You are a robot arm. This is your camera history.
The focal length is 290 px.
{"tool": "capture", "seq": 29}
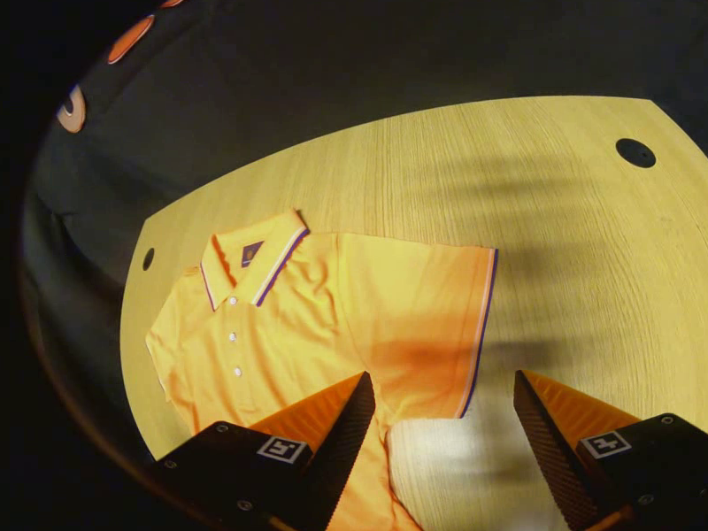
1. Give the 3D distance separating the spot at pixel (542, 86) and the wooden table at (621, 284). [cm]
30.6
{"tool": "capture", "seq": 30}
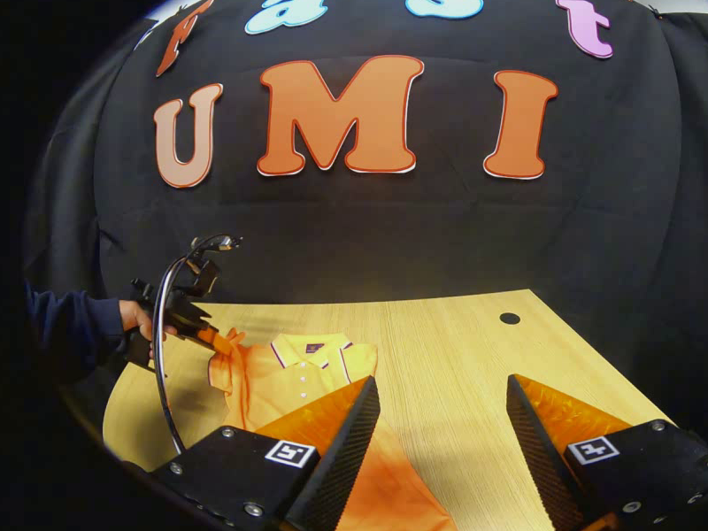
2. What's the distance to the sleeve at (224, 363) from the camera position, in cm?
45.9
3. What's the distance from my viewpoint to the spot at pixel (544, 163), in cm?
52.4
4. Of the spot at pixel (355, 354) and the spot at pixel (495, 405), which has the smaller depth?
spot at pixel (495, 405)
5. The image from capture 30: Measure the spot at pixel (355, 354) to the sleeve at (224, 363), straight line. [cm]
25.7
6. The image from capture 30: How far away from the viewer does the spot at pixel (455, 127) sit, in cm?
51.3
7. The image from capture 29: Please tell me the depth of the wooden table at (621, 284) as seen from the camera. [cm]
14.8
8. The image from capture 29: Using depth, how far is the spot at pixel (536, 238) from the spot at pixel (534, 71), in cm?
25.5
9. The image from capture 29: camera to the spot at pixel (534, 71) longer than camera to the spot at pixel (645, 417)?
Yes.
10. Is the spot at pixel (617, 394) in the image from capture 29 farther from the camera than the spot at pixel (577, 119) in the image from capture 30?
No.
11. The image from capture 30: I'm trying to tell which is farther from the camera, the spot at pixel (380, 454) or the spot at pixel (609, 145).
spot at pixel (609, 145)
